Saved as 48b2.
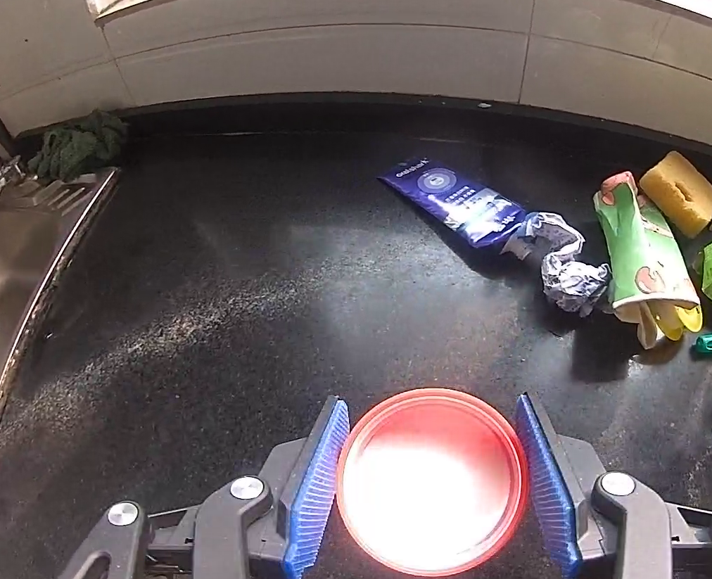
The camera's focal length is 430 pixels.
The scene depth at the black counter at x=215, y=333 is 31.3cm.
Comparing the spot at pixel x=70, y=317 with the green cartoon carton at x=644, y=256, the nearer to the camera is the green cartoon carton at x=644, y=256.
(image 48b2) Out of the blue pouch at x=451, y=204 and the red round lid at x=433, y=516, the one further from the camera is the blue pouch.
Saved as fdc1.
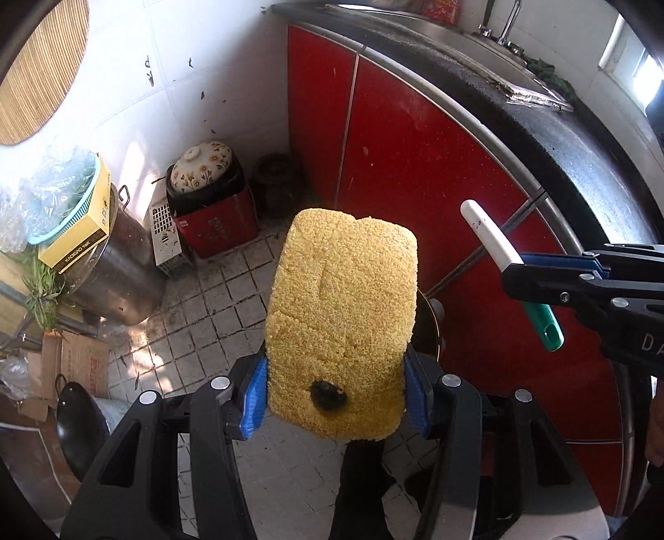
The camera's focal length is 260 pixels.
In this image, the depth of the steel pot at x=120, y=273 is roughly 58.6cm.
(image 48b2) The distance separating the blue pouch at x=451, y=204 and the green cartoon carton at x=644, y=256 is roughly 15.5cm.
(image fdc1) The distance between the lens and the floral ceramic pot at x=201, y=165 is 65.9cm.
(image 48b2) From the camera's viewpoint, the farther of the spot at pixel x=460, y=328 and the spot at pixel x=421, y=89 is the spot at pixel x=421, y=89.
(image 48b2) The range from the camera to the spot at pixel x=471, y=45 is 32.2cm.
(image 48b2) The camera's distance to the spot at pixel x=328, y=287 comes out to 32.1cm.
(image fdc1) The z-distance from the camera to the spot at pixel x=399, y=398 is 8.7cm.
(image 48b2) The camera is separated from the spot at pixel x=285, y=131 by 43.8cm.
